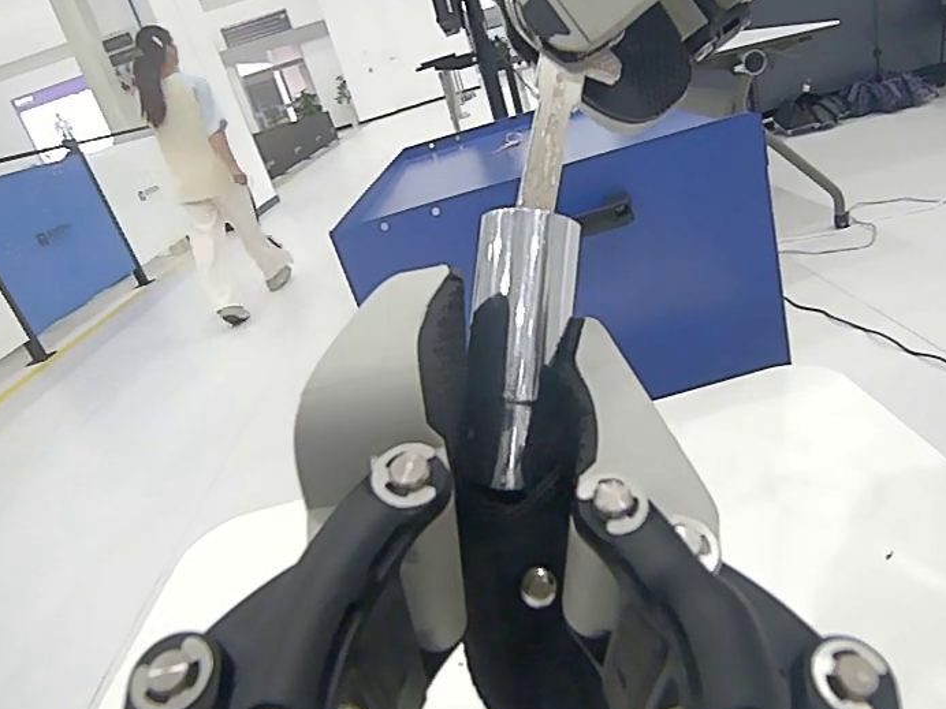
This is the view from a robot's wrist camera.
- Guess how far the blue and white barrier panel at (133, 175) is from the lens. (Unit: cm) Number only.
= 517.3
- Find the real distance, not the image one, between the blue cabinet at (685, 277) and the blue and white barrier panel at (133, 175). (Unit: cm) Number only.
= 573.5
